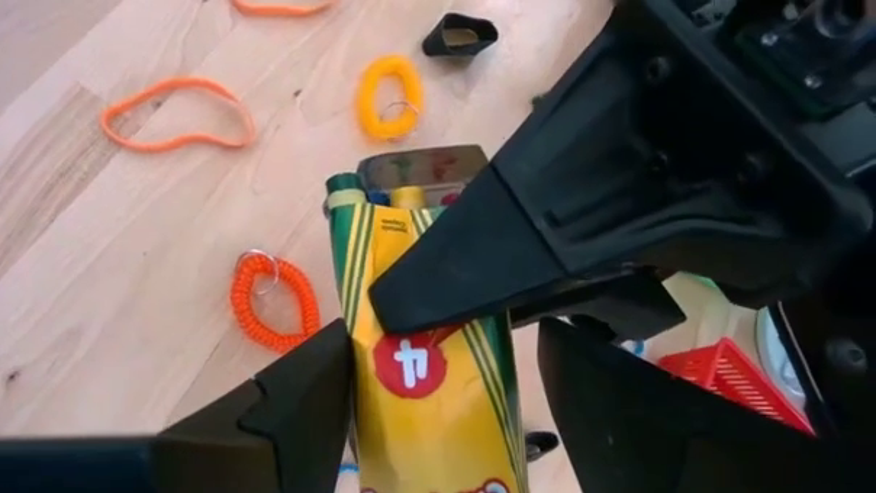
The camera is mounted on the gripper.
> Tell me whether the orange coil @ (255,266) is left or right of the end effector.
Left
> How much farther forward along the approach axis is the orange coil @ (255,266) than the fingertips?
~13.6 cm
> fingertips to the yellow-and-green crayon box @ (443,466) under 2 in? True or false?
True
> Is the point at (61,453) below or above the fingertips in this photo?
Below
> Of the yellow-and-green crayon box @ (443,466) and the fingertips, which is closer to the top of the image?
The fingertips
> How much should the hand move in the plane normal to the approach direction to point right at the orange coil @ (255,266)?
Left 9.2 cm, down 3.5 cm
